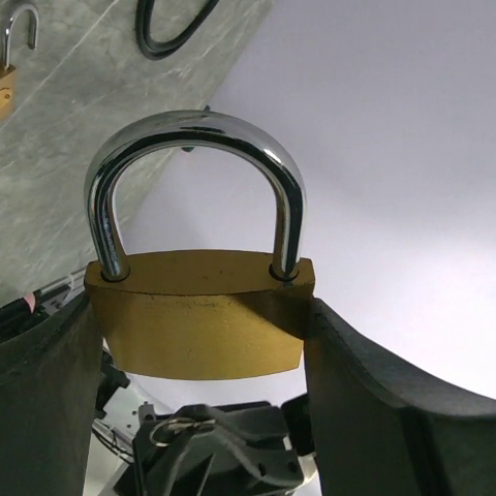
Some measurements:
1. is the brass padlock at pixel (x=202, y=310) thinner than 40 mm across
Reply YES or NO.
NO
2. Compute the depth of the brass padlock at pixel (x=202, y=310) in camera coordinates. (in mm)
121 mm or so.
